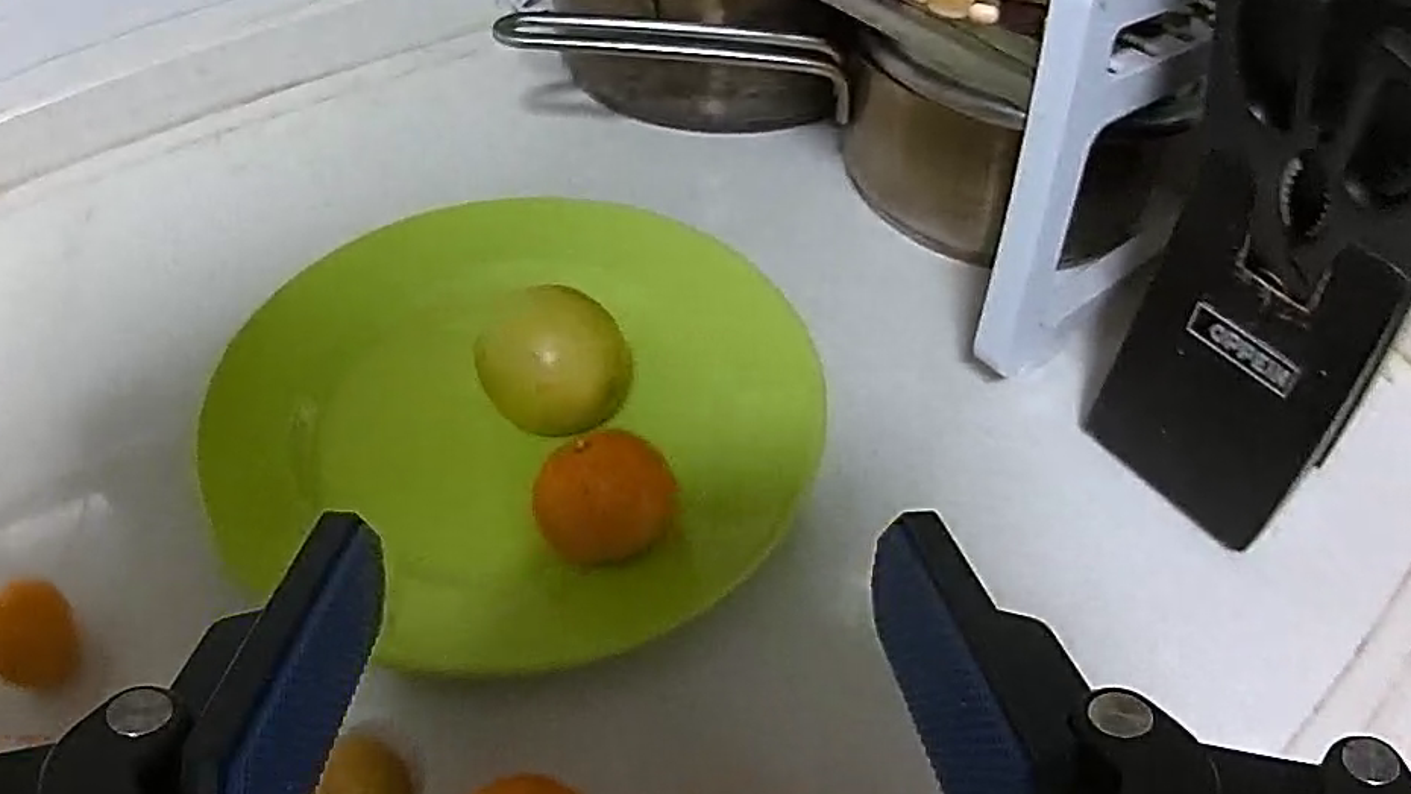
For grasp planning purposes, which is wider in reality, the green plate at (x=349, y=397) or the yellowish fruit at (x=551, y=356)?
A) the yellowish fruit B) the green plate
B

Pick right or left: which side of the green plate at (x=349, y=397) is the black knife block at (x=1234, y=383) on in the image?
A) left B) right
B

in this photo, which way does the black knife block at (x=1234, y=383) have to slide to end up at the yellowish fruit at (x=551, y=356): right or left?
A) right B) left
B

